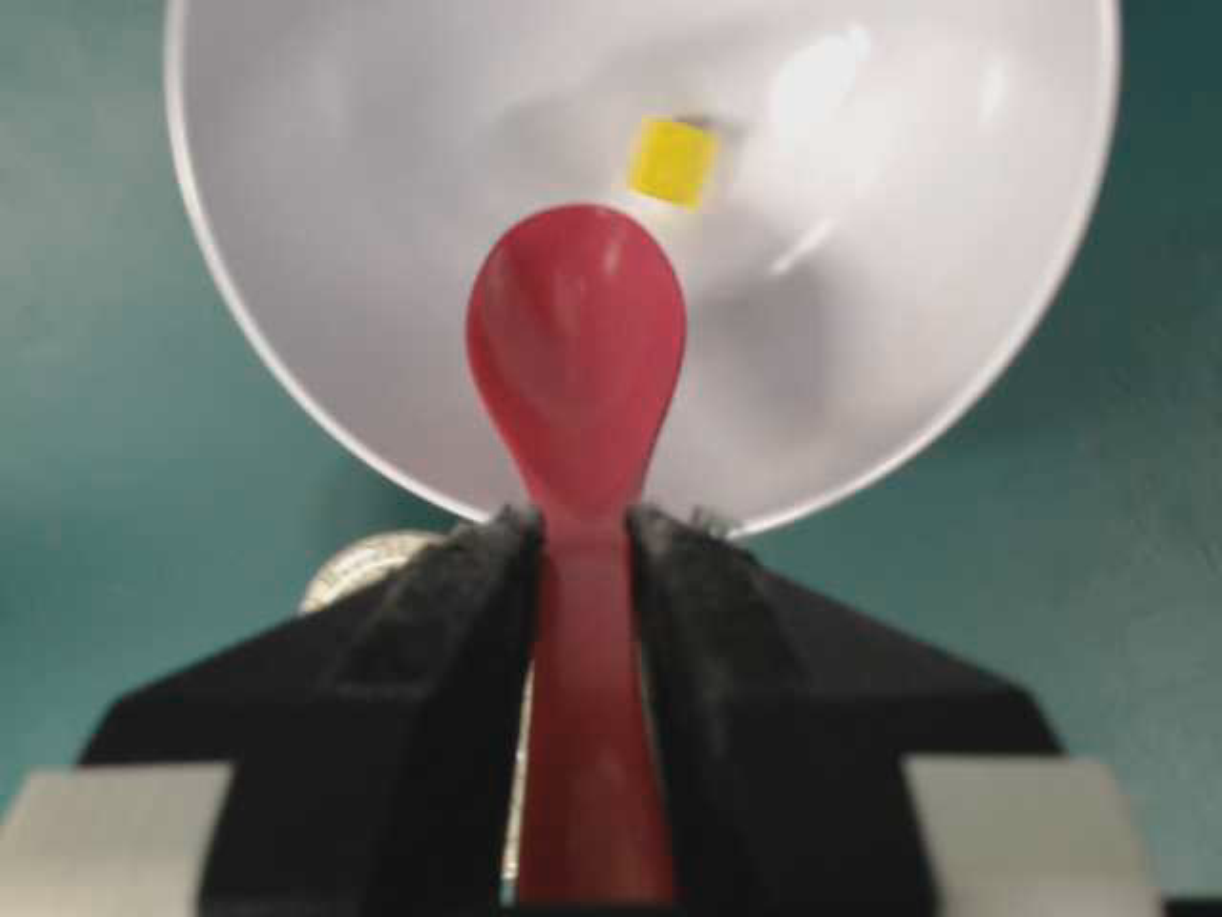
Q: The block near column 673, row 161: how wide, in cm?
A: about 1.6 centimeters
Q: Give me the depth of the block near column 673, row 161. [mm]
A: about 240 millimeters
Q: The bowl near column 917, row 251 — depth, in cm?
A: about 22.0 centimeters
